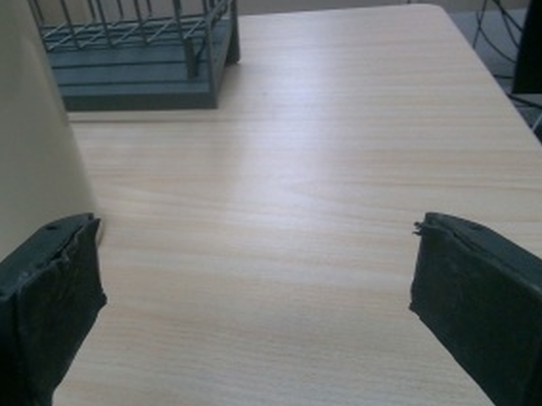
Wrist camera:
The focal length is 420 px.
How far does the camera sit from the spot at pixel [278, 25]? -> Approx. 0.464 m
Out of the spot at pixel [290, 138] and the spot at pixel [20, 313], which is closer in? -> The spot at pixel [20, 313]
Can you tell me whether the spot at pixel [43, 179] or the spot at pixel [470, 100] is closer to the camera? -> The spot at pixel [43, 179]
